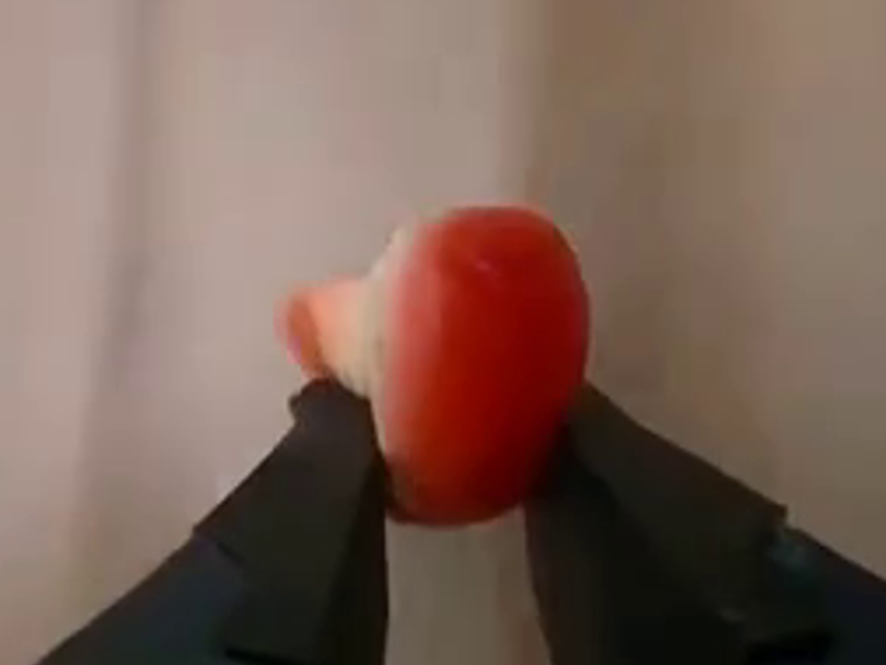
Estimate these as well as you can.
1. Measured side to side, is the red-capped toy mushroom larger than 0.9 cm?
yes
